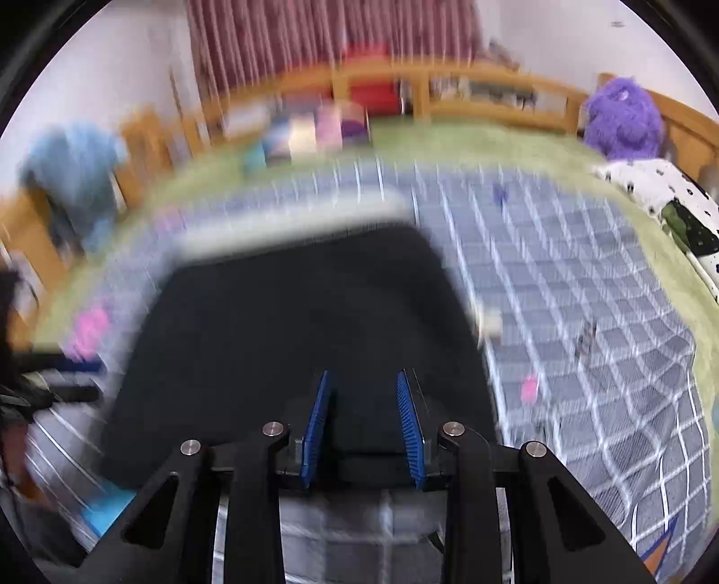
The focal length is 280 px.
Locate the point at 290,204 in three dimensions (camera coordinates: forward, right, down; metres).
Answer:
(0.451, -0.131, -0.179)

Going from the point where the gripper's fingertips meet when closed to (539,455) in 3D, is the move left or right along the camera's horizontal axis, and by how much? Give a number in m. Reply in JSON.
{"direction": "right", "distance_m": 0.048}

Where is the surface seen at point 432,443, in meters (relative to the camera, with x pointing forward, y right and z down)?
(0.071, 0.019, 0.039)

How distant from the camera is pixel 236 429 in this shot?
0.156 m

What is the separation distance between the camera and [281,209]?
0.442m

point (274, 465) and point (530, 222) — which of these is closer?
point (274, 465)

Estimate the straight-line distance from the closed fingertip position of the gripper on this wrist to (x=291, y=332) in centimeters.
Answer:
9.7

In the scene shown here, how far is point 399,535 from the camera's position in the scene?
0.127m

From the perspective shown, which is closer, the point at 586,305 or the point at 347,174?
the point at 586,305

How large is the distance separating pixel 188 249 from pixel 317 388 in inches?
16.05

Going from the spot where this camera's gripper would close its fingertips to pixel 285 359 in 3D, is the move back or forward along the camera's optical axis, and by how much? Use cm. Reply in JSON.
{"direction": "forward", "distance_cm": 6.0}

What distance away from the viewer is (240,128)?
1.466m

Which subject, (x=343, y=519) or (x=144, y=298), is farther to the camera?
(x=144, y=298)

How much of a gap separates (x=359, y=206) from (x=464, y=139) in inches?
21.58

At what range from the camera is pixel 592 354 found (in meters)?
0.189

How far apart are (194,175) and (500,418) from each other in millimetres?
1125

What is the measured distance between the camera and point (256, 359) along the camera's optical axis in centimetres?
19.3

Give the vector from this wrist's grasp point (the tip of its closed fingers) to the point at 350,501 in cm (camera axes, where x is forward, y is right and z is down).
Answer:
(1.7, -1.0, 8.8)

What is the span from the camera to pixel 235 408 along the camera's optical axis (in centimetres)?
16.7

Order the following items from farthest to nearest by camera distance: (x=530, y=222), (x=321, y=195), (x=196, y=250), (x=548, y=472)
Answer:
(x=321, y=195) > (x=196, y=250) > (x=530, y=222) > (x=548, y=472)

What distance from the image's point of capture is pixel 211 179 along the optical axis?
2.369 feet

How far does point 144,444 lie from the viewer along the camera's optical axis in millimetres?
146

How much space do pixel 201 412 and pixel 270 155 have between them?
2.173 ft

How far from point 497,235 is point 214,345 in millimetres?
336

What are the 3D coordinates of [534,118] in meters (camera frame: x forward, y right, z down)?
(0.746, 0.666, -0.741)

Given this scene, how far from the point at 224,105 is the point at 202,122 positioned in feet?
0.417

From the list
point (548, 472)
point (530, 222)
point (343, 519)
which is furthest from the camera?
point (530, 222)
